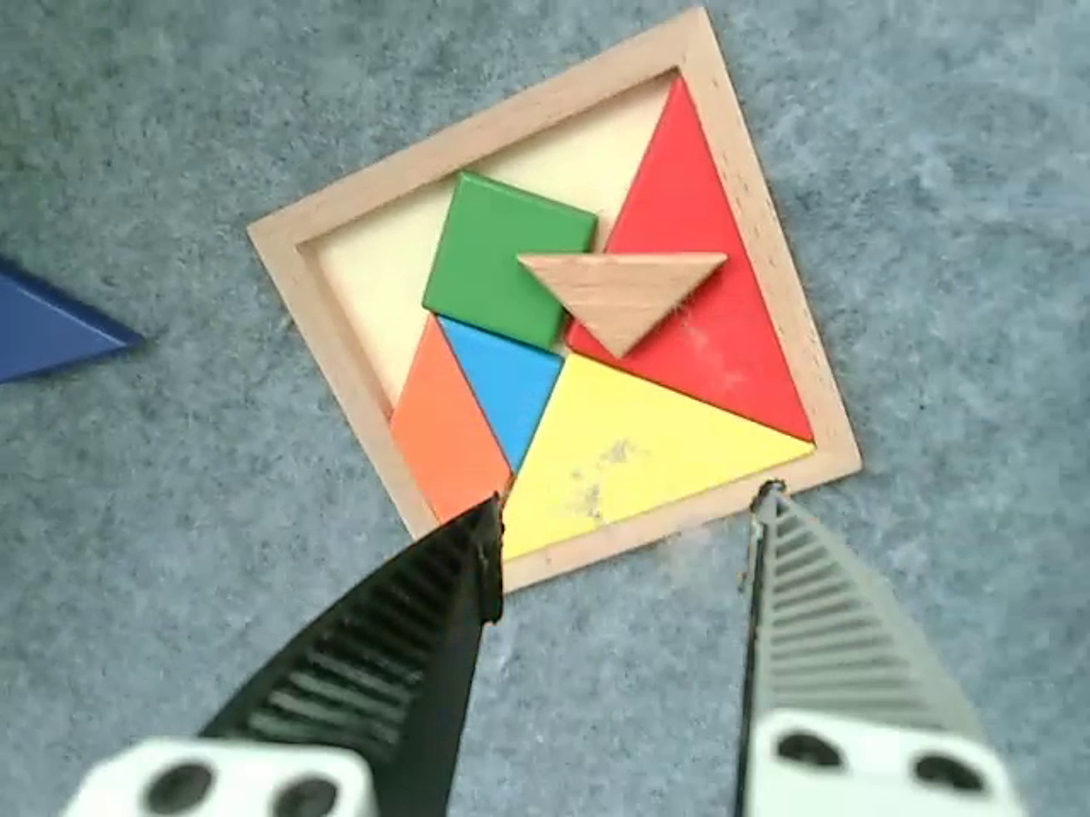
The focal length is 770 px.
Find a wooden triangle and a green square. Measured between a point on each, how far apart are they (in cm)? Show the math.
Wooden triangle: at (622, 295), depth ≈ 18.0 cm
Green square: at (508, 256), depth ≈ 18.8 cm
Difference in the image plane ≈ 2.9 cm
Depth difference = 18.8 - 18.0 = 0.8 cm
Distance = sqrt(difference in the image plane^2 + depth difference^2) = sqrt(2.9^2 + 0.8^2) = 3.0 cm
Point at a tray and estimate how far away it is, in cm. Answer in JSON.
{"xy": [758, 239], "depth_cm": 18.2}
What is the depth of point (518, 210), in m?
0.184
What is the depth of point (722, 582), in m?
0.222
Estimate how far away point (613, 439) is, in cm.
20.1
